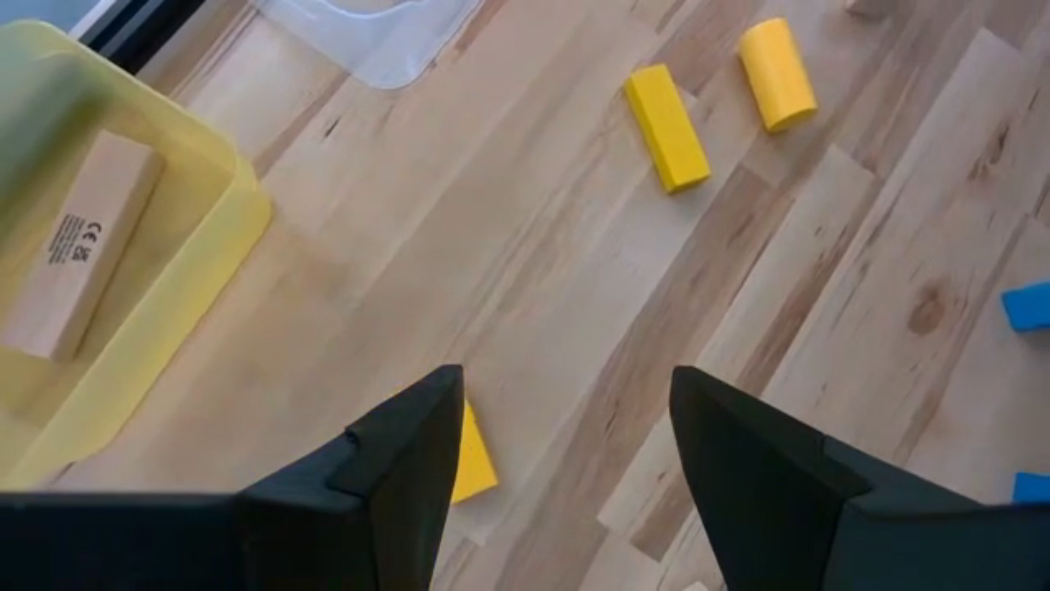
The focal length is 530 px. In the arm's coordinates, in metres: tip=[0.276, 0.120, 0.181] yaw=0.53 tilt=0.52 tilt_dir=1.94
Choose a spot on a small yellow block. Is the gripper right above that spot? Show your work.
Small yellow block: pixel (471, 457)
Where the gripper would land: (517, 391)
Gap right in the image ≈ -0.025 m
Gap up in the image ≈ -0.034 m
Image right, in the arm's axes = (cos(yaw), sin(yaw)) = (cos(0.53), sin(0.53)) = (0.863, 0.506)
Image up, in the arm's axes = (-sin(yaw), cos(yaw)) = (-0.506, 0.863)
Move = gap right × image right + gap up × image up = -0.025 × (0.863, 0.506) + (-0.034) × (-0.506, 0.863) = (-0.004, -0.042) m
Goal = tip + move = (0.276, 0.120) + (-0.004, -0.042) = (0.272, 0.078) m
Length of the move = √((-0.004)² + (-0.042)²) = 0.042 m
Lined up (within 0.02 m)? 0.042 ≥ 0.02, so no
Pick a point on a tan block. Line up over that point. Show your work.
Tan block: pixel (82, 247)
Where the gripper would land: (517, 391)
Gap right in the image ≈ -0.226 m
Gap up in the image ≈ 0.073 m
Image right, in the arm's axes = (cos(yaw), sin(yaw)) = (cos(0.53), sin(0.53)) = (0.863, 0.506)
Image up, in the arm's axes = (-sin(yaw), cos(yaw)) = (-0.506, 0.863)
Move = gap right × image right + gap up × image up = -0.226 × (0.863, 0.506) + 0.073 × (-0.506, 0.863) = (-0.232, -0.051) m
Goal = tip + move = (0.276, 0.120) + (-0.232, -0.051) = (0.044, 0.069) m
Length of the move = √((-0.232)² + (-0.051)²) = 0.238 m
Lined up to begin with (within 0.02 m)? 0.238 ≥ 0.02, so no
